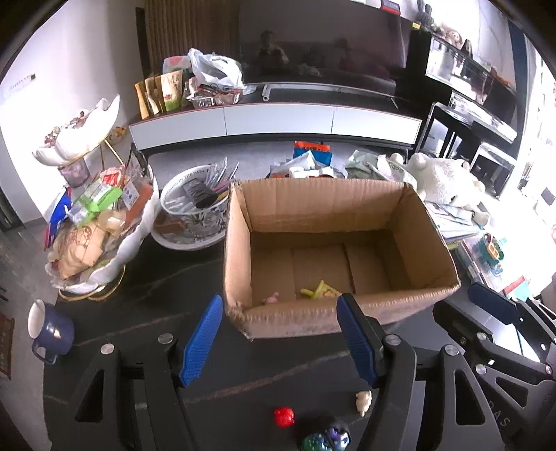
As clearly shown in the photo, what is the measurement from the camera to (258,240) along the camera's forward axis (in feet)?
0.971

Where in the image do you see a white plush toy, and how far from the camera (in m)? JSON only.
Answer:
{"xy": [448, 184], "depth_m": 0.362}

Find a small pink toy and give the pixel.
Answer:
(272, 298)

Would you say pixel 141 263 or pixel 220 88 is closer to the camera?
pixel 141 263

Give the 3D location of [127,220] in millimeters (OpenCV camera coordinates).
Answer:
(-228, -31, 264)

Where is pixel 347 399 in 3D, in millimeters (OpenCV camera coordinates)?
(92, 214, 222)

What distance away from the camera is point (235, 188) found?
0.228 m

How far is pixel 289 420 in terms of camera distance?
18.6 centimetres

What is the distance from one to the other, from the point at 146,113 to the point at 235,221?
4.590ft

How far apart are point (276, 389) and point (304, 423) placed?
2.51 inches

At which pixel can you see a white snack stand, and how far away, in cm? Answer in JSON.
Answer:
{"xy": [101, 229], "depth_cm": 24.7}

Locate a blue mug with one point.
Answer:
(50, 330)

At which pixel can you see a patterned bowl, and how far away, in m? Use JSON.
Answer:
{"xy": [195, 215], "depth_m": 0.331}

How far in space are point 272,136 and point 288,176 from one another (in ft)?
3.341

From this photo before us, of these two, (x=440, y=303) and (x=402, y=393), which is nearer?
(x=402, y=393)

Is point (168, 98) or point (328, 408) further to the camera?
point (168, 98)

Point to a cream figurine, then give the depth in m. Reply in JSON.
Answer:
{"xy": [363, 401], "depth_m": 0.204}

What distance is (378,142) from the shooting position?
123.3cm

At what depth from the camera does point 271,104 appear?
1.041 m

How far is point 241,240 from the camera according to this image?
23.5cm

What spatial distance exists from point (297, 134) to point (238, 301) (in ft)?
4.174

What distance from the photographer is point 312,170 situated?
35.1 centimetres

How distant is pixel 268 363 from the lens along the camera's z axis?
0.845ft
